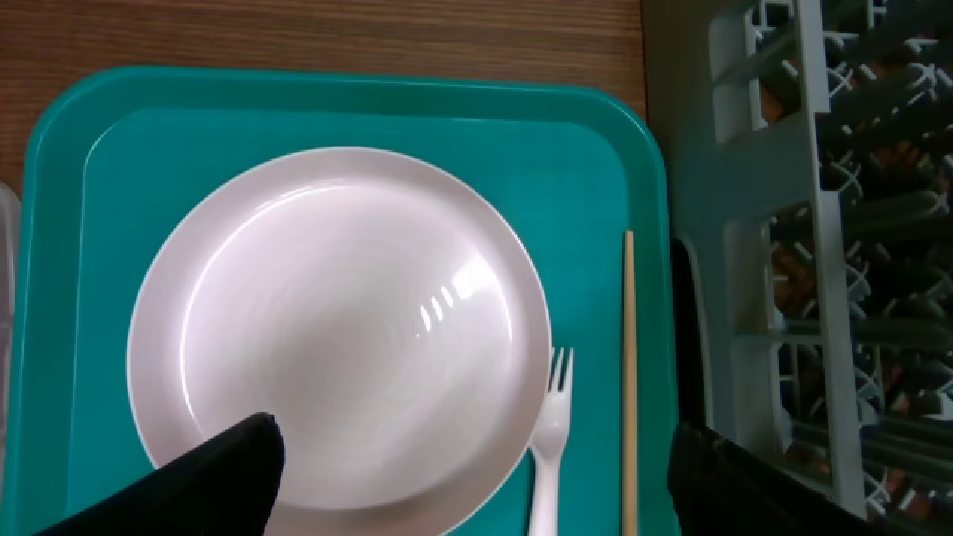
**Question:** Quick one: fingertip distance to the fork? Tell me briefly.
**Answer:** About 15.7 cm straight-line.

**Question:** Is it a move to the right to line the TCP up with the white bowl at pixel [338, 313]? Return a boolean.
**Answer:** false

**Question:** Project the fingertip-to-grey dish rack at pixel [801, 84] vector onto the approach axis: how long is it? Answer in a sentence.
**Answer:** I'd say 11.8 cm.

